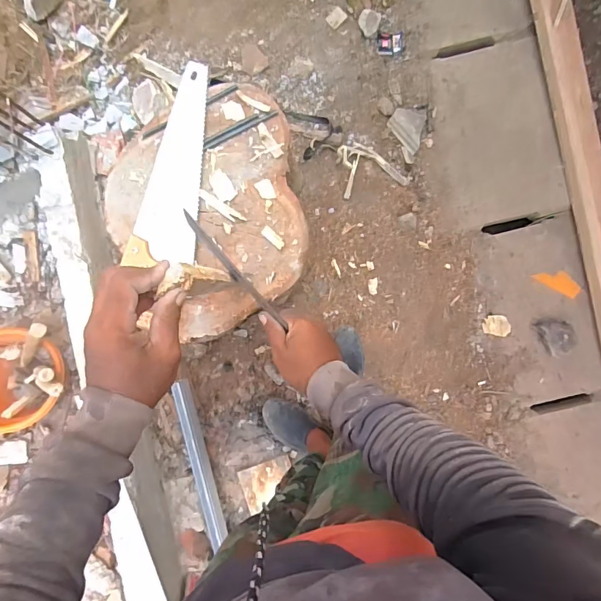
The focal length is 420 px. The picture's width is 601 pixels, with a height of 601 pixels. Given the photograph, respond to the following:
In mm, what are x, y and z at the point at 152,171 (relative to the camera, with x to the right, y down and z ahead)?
(-258, -225, 721)

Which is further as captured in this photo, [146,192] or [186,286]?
[146,192]

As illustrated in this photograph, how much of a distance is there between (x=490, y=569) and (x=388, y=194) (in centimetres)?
116.9

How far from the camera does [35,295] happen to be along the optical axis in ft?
3.962

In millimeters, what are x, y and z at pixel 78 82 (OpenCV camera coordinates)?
(-780, -765, 1457)

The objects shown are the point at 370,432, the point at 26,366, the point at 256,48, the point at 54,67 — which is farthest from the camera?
the point at 54,67

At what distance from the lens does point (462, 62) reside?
1402 mm

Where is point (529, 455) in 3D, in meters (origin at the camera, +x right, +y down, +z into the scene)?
(0.764, 0.517, 1.385)

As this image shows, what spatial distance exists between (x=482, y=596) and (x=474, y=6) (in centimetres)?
171.7

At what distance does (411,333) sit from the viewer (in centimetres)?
131.2

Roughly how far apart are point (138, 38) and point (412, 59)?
940 mm

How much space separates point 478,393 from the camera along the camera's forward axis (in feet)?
4.486

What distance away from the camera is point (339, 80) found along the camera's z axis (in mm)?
1326

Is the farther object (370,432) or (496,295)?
(496,295)

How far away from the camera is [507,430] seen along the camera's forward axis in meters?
1.364

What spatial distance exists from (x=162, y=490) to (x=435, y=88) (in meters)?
1.521

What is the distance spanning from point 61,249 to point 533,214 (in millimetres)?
1430

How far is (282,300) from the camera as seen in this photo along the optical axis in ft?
4.316

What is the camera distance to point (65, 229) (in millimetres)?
1037

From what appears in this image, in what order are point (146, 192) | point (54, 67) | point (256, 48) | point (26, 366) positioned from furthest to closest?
point (54, 67), point (256, 48), point (26, 366), point (146, 192)

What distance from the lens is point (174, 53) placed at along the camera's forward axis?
1.332 metres

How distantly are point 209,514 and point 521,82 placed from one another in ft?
5.454

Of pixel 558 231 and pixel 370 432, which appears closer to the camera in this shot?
pixel 370 432
